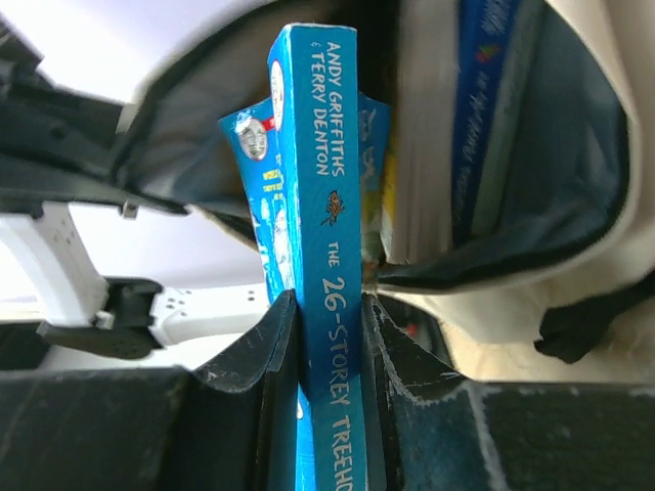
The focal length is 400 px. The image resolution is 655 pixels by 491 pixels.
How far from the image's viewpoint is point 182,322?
0.500 metres

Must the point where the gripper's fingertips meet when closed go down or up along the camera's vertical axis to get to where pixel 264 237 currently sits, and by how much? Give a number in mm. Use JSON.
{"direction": "up", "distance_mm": 24}

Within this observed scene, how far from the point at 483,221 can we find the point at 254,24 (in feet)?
0.602

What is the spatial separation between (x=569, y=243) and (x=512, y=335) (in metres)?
0.101

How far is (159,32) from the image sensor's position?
57.9 cm

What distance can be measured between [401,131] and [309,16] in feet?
0.274

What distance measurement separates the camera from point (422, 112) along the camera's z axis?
0.759ft

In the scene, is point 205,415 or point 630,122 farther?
point 630,122

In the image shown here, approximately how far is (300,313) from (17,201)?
349 mm

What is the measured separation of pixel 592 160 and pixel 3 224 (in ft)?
1.496

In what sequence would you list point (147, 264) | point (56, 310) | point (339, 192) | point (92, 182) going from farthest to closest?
1. point (147, 264)
2. point (56, 310)
3. point (92, 182)
4. point (339, 192)

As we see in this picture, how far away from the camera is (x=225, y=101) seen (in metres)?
0.194

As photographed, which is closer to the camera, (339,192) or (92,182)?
(339,192)

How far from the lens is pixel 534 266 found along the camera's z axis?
18.1 cm

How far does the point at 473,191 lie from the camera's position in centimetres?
26.2

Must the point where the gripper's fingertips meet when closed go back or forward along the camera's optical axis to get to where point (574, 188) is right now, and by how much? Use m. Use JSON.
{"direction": "forward", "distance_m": 0.032}

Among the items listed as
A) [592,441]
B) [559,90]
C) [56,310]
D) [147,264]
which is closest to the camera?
[592,441]

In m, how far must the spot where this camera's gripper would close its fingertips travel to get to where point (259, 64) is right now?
0.115

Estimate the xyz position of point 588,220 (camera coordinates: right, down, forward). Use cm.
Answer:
(10.4, -1.3, 16.3)

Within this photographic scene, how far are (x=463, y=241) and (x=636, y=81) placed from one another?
0.155m

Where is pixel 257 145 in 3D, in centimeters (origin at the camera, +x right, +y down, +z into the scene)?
(-3.1, -4.2, 16.0)

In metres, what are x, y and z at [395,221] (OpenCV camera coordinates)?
(0.040, -0.021, 0.273)

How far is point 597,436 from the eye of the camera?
0.030m

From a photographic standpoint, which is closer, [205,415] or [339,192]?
[205,415]

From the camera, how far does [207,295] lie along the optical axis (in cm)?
52.1

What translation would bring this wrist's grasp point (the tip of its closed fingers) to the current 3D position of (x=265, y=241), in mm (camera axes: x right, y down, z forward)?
(-28, -22, 21)

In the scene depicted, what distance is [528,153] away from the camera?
229mm
